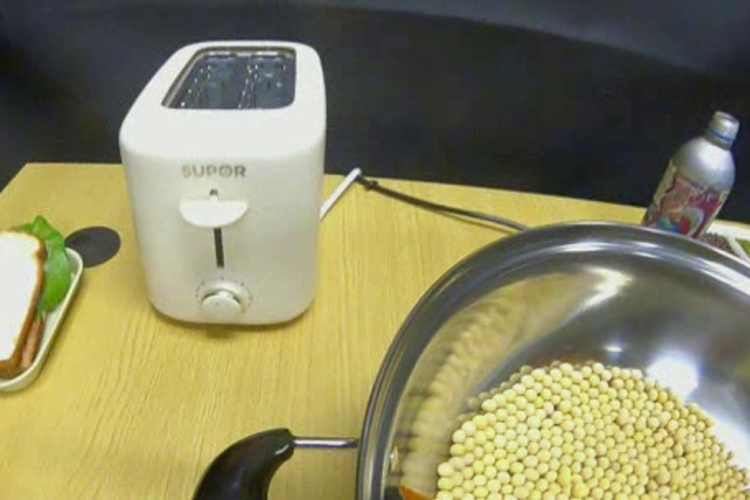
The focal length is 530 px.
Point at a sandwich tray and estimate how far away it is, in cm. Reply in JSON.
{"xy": [32, 368], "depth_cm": 29.4}
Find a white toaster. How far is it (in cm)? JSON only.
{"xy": [225, 182], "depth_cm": 27.1}
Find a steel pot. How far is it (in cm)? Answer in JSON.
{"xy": [661, 322], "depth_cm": 21.4}
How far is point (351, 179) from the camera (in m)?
0.501
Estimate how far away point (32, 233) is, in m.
0.358
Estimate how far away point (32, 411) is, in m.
0.290
